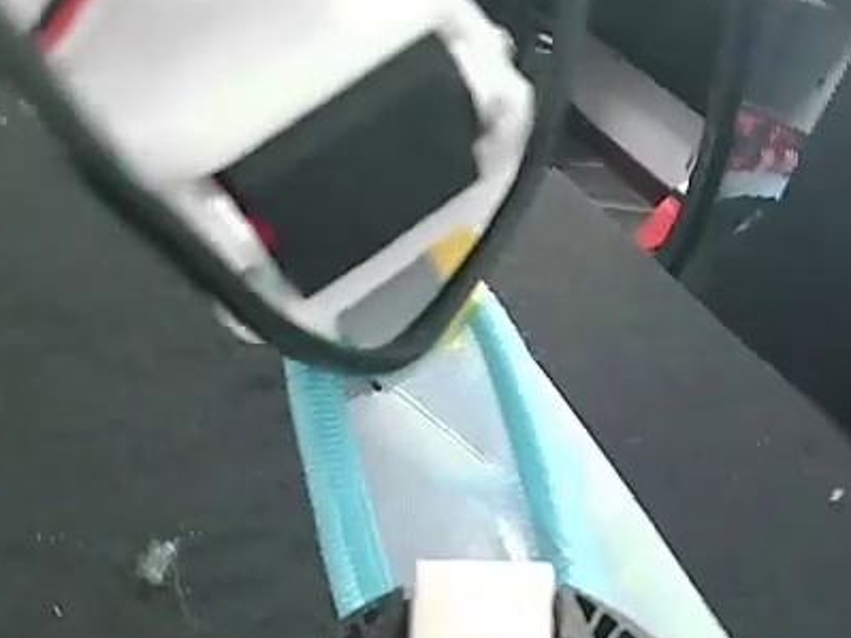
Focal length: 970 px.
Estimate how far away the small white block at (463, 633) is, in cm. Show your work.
Real size ≈ 1.8 cm
Opposite edges: (410, 633), (553, 633)
Apparent size = 553 − 410 = 143 px
Depth = focal length × real size / apparent size = 970 × 1.8 / 143 = 12.2 cm
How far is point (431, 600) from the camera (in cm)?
12.4
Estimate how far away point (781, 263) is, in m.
0.746
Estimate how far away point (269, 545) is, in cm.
28.4
